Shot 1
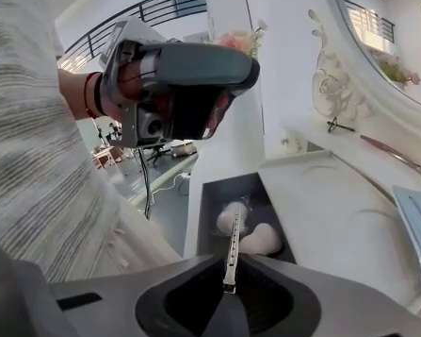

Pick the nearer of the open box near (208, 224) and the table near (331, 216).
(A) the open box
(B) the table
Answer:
(B) the table
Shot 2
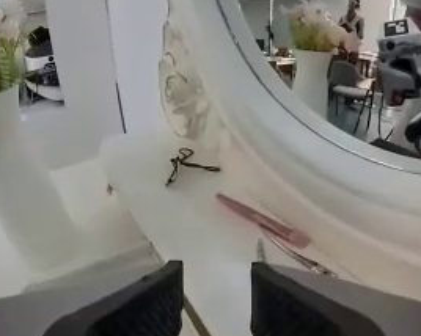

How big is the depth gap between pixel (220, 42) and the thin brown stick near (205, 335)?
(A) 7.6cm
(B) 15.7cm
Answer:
(A) 7.6cm
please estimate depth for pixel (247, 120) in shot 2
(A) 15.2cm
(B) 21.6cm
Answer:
(B) 21.6cm
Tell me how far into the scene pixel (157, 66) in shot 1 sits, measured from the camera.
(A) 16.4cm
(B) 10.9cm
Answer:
(B) 10.9cm
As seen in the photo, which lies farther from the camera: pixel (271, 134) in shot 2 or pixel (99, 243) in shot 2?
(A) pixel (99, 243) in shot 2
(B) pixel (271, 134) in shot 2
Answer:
(A) pixel (99, 243) in shot 2
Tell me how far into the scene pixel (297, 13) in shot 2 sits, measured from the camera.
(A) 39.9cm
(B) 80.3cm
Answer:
(A) 39.9cm
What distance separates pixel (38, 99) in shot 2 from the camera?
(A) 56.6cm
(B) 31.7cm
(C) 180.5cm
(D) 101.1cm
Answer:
(D) 101.1cm
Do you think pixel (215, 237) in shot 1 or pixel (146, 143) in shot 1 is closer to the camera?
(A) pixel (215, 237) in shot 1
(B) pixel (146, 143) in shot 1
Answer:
(B) pixel (146, 143) in shot 1
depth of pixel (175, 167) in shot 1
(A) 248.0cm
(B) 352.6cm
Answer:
(A) 248.0cm
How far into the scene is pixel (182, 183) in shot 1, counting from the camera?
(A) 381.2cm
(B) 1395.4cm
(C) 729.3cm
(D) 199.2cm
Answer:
(D) 199.2cm
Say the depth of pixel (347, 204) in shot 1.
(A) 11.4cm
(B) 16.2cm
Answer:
(A) 11.4cm
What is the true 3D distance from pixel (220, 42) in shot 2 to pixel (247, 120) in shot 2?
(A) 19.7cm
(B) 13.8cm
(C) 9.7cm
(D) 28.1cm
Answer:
(C) 9.7cm
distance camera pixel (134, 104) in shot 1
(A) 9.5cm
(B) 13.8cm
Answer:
(B) 13.8cm
